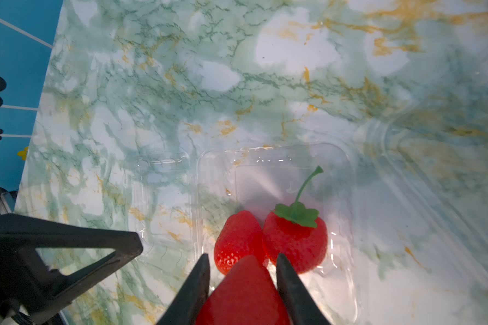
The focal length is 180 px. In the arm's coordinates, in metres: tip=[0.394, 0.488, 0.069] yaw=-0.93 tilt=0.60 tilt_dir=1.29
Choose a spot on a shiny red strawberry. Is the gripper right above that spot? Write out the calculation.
Shiny red strawberry: at (244, 297)
Spot straight below the gripper: (238, 264)
Gap right in the picture ≈ 0.011 m
Gap up in the picture ≈ 0.000 m
Picture right, in the arm's axes = (cos(yaw), sin(yaw)) = (cos(-0.93), sin(-0.93)) = (0.598, -0.802)
Picture up, in the arm's axes = (-sin(yaw), cos(yaw)) = (0.802, 0.598)
Move = gap right × picture right + gap up × picture up = 0.011 × (0.598, -0.802) + 0.000 × (0.802, 0.598) = (0.007, -0.009) m
Goal = tip + move = (0.394, 0.488) + (0.007, -0.009) = (0.401, 0.479) m
Distance to move = √(0.007² + (-0.009)²) = 0.011 m
Lined up (within 0.02 m)? 0.011 < 0.02, so yes
